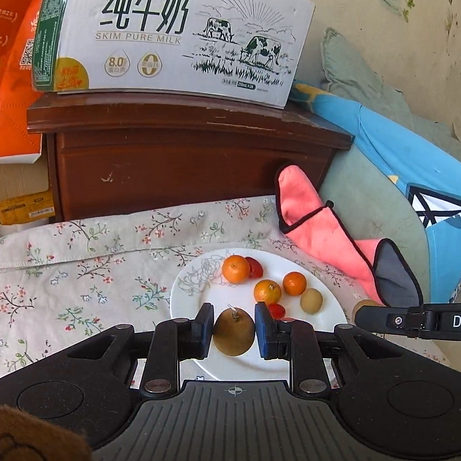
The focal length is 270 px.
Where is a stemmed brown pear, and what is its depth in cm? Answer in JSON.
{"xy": [234, 331], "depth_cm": 13.0}
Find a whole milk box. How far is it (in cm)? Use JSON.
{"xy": [172, 46], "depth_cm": 25.2}
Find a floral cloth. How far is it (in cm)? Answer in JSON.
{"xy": [58, 269], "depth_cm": 25.7}
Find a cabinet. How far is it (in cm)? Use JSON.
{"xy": [186, 156], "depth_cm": 31.8}
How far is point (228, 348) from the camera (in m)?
0.130
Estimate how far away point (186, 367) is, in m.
0.216
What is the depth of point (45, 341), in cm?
18.8
